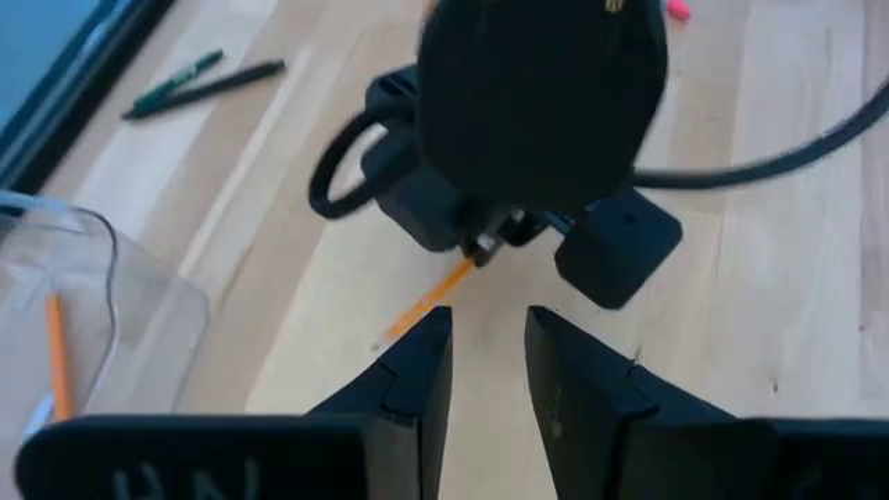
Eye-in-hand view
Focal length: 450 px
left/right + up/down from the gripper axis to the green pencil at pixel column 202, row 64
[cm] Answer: left by 23.4 cm, up by 8.0 cm
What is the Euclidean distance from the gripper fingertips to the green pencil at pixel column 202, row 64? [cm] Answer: 42.1 cm
